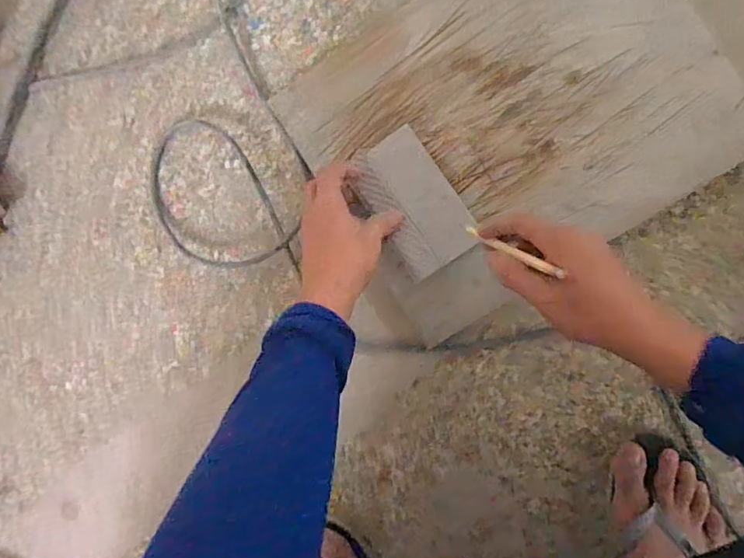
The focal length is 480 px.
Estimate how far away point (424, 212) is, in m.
0.505
